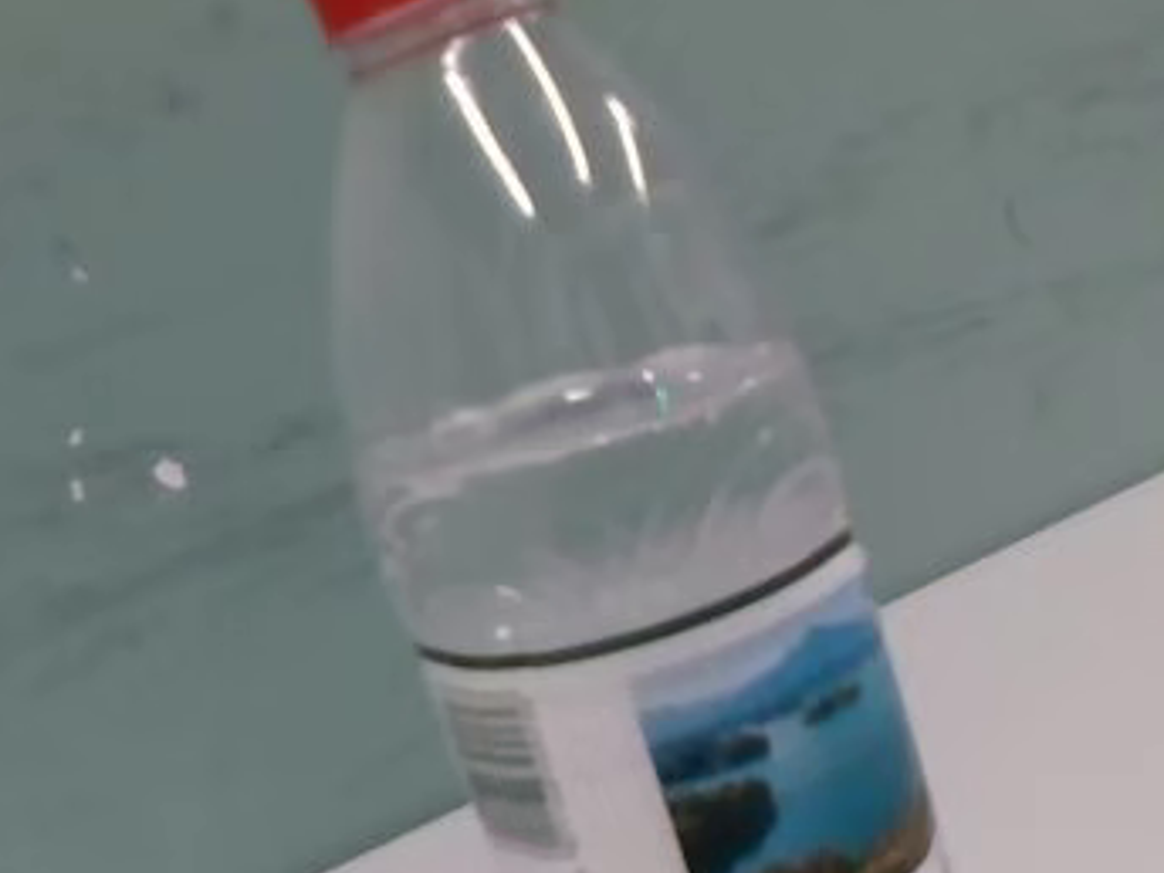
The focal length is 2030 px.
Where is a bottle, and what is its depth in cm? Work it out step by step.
Location: (597, 478)
Opposite edges: (403, 622), (841, 493)
Size in pixels = √((841 - 403)² + (622 - 493)²) = 457 px
Physical size ≈ 6.0 cm
Distance = focal length × physical size / size in pixels = 2030 × 6.0 / 457 = 26.7 cm
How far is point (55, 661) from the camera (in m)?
0.547
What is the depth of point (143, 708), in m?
0.559
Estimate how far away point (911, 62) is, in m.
0.632
